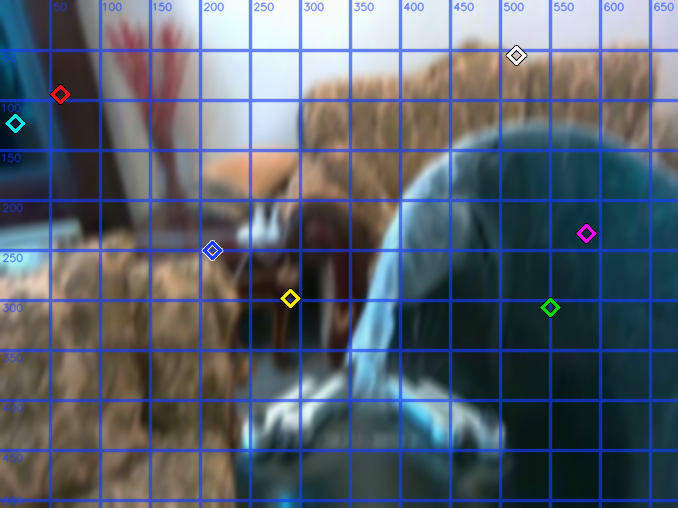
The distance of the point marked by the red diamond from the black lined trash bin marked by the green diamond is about 2.14 m.
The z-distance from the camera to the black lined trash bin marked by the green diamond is 0.24 m.
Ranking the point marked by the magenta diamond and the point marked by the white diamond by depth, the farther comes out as the point marked by the white diamond.
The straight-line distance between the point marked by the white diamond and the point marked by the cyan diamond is 2.70 m.
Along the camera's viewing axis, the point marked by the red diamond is 1.64 m out.
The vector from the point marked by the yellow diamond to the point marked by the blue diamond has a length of 0.36 m.
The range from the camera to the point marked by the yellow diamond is 1.49 m.
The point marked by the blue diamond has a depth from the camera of 1.45 m.
